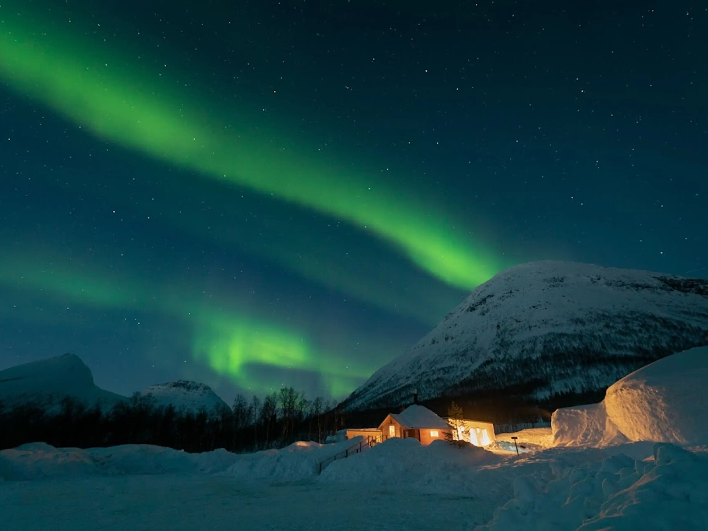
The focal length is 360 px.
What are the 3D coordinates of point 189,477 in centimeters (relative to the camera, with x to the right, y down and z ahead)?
(-1667, 2167, 3690)

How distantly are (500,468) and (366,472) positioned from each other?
1104 cm

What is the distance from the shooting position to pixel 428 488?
2263cm

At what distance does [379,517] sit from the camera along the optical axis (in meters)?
14.8

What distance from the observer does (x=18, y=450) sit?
4049 centimetres

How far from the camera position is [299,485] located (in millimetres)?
28089

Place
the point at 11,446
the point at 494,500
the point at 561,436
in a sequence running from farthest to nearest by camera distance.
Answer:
the point at 11,446, the point at 561,436, the point at 494,500

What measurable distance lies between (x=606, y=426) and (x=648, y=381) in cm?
755

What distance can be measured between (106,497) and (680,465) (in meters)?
30.5

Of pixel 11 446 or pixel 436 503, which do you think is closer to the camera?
pixel 436 503

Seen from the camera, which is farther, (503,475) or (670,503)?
(503,475)

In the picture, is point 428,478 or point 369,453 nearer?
point 428,478

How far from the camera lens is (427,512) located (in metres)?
15.5

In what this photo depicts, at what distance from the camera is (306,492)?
24109 millimetres

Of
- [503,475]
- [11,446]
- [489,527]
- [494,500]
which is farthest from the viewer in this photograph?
[11,446]

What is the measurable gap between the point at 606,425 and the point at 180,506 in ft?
116

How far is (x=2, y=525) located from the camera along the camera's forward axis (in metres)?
16.0

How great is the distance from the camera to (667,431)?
24059mm

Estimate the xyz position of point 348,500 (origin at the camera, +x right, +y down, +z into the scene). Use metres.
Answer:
(-0.25, 13.06, 19.88)

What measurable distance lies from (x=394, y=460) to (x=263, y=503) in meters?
13.1

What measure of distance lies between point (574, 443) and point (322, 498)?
27.9m

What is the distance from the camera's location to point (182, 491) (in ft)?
85.2

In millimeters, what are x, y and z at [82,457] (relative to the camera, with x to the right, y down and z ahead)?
(-31222, 22258, 42236)
